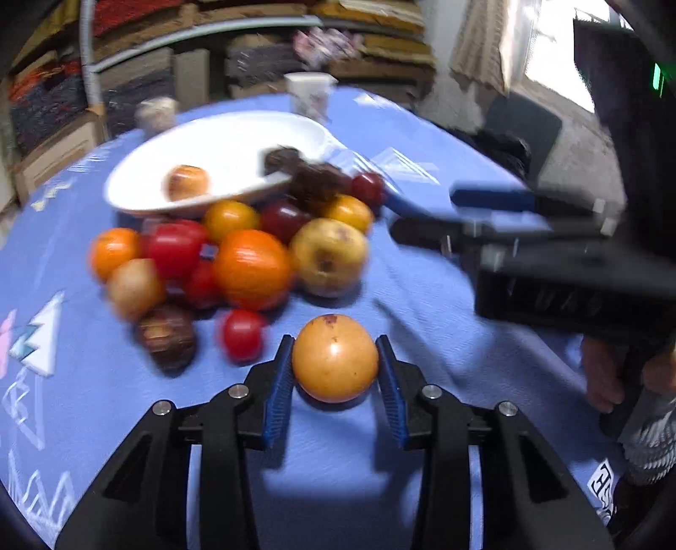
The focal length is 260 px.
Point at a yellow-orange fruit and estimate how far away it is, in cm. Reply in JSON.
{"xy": [335, 358], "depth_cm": 10.1}
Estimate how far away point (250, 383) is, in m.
0.08
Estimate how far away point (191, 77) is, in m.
0.82
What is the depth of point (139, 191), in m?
0.22
